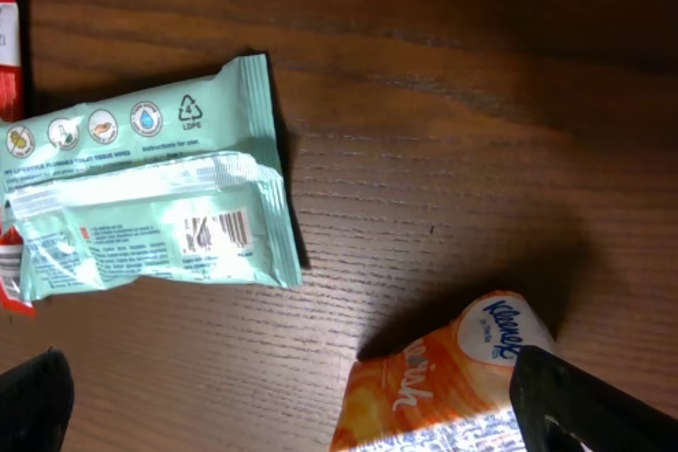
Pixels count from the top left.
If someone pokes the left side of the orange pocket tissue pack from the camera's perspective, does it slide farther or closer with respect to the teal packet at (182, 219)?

farther

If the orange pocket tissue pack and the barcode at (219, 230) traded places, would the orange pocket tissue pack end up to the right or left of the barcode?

left

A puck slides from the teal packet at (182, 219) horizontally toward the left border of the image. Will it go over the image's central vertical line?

no

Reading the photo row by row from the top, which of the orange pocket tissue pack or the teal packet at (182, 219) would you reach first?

the teal packet

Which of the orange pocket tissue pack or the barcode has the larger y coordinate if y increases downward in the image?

the orange pocket tissue pack

